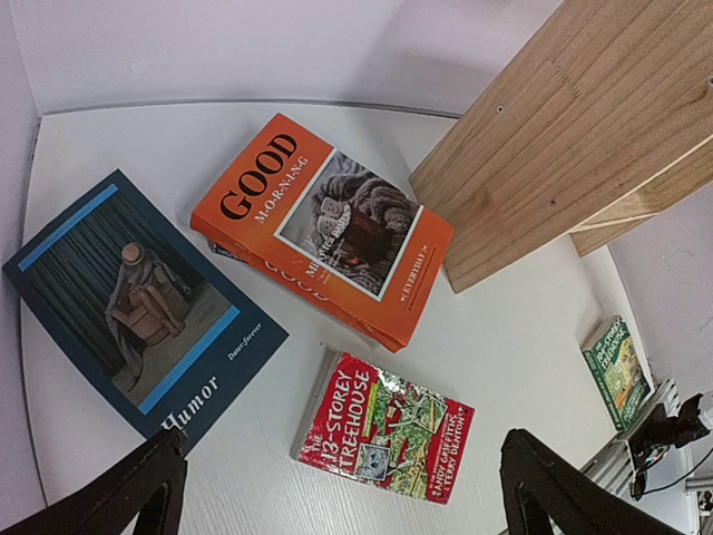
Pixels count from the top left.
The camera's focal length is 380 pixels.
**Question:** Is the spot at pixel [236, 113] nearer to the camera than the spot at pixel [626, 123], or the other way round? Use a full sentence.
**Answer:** Between the spot at pixel [626, 123] and the spot at pixel [236, 113], the one closer to the camera is the spot at pixel [626, 123].

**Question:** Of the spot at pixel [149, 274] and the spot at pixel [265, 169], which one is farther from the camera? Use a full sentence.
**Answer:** Of the spot at pixel [265, 169] and the spot at pixel [149, 274], the one sitting further away is the spot at pixel [265, 169].

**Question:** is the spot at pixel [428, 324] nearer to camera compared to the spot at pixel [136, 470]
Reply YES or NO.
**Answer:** NO

